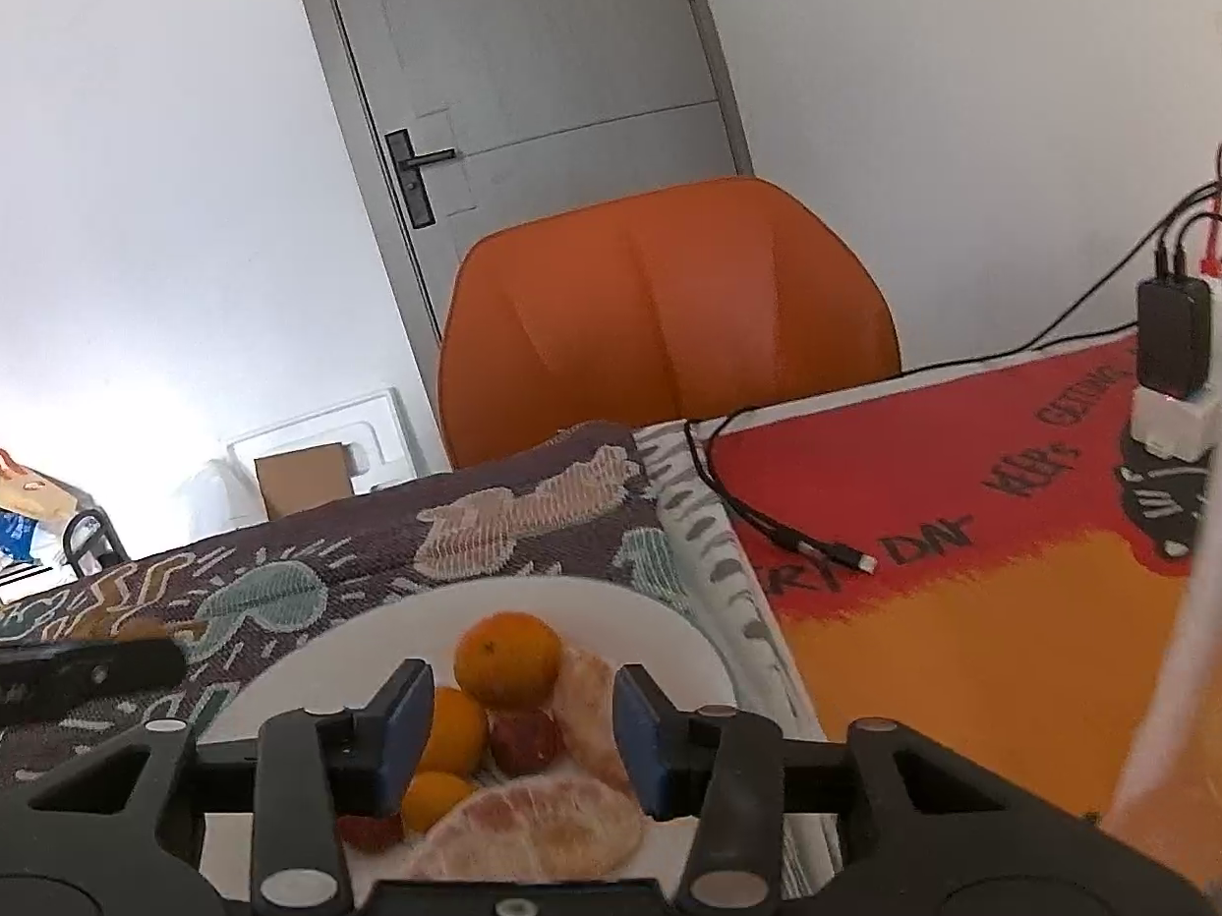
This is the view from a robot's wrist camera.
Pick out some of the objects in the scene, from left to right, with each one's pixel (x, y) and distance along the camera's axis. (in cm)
- brown cardboard box: [301, 480], 177.5 cm
- white plate: [351, 660], 30.6 cm
- orange fruit: [430, 796], 22.9 cm
- orange fruit: [457, 737], 24.7 cm
- orange fruit: [507, 661], 26.8 cm
- dark red fruit: [523, 744], 24.5 cm
- peeled pomelo segment: [545, 828], 20.8 cm
- peeled pomelo segment: [581, 699], 24.4 cm
- orange chair: [717, 297], 74.2 cm

